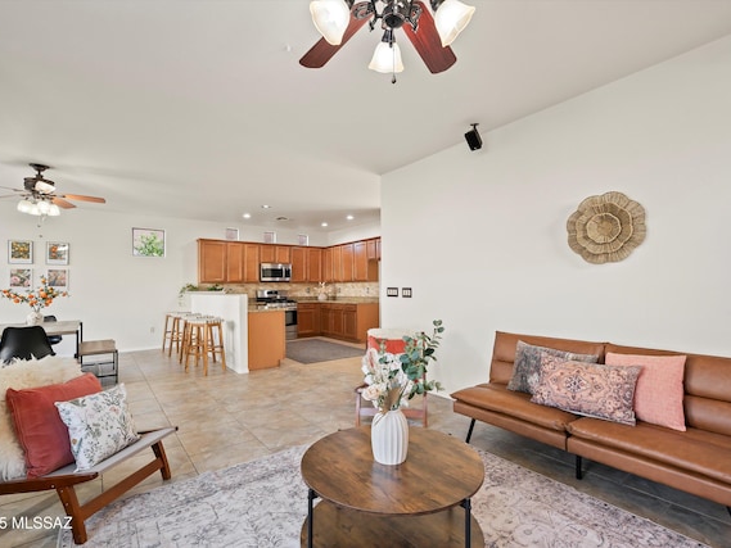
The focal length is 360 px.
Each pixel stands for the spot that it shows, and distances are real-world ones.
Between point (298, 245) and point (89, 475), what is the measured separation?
7.49 m

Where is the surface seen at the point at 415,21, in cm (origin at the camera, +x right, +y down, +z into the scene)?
(22, -108, 153)

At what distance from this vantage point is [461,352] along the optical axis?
3834 millimetres

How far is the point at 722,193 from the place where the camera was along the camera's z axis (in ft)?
7.47

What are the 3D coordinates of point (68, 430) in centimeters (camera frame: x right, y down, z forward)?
(-161, 85, 199)

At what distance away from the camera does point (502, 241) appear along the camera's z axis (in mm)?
3482

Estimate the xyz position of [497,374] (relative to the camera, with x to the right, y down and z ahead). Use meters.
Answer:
(1.17, 0.89, 3.16)

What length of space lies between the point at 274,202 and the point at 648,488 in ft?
19.5

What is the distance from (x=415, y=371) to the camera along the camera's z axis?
5.72ft

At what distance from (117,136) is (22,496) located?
3.03 m

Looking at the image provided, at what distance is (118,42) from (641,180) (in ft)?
11.9

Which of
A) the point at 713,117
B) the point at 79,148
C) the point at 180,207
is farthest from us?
the point at 180,207

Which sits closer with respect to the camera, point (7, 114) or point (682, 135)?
point (682, 135)

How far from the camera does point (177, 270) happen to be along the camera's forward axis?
756 centimetres

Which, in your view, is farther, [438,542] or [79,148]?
[79,148]

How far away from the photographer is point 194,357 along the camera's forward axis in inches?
248

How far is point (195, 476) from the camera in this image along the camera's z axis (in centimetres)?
245

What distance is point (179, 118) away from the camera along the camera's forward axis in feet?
10.6

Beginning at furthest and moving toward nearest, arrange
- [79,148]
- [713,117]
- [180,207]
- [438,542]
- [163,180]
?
[180,207], [163,180], [79,148], [713,117], [438,542]

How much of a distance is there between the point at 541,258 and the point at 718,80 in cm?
160

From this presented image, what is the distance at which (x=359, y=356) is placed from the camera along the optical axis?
633 centimetres

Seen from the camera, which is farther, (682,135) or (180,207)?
(180,207)

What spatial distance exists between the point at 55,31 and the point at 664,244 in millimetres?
4095
